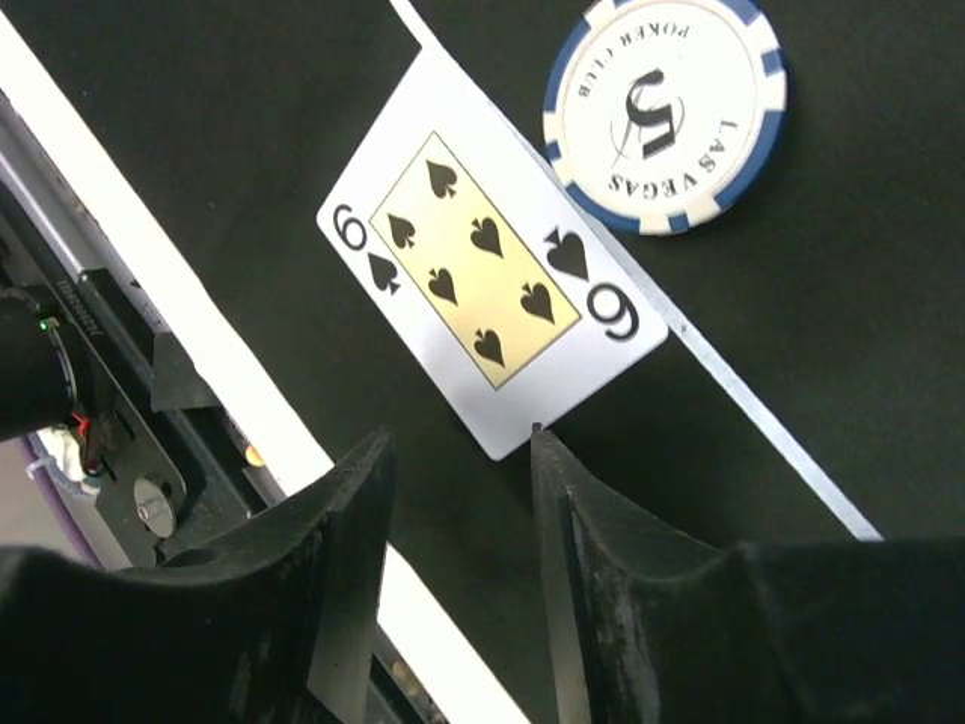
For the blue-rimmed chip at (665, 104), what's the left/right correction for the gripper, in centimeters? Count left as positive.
-3.5
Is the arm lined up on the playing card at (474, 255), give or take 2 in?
yes
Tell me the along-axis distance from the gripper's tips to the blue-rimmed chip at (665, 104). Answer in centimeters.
1.2
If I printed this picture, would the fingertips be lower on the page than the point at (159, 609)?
no
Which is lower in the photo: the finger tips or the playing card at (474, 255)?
the finger tips
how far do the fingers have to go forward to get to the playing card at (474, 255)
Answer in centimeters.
3.5
